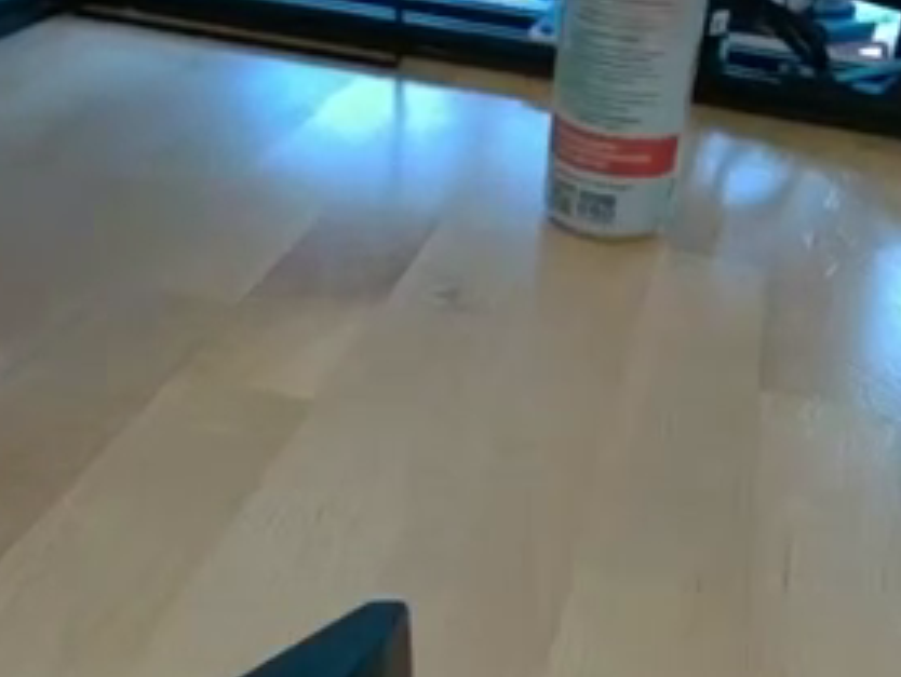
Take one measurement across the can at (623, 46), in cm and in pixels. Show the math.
Physical size ≈ 5.4 cm
Edge pixels: (560, 36), (694, 57)
Size in pixels = √((694 - 560)² + (57 - 36)²) = 136 px
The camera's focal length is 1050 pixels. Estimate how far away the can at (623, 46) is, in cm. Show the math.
Distance = focal length × physical size / size in pixels = 1050 × 5.4 / 136 = 41.7 cm
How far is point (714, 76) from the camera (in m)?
0.615
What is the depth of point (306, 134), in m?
0.515
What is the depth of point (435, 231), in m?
0.445
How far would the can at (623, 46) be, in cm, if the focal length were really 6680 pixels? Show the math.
Distance = focal length × physical size / size in pixels = 6680 × 5.4 / 136 = 265.2 cm
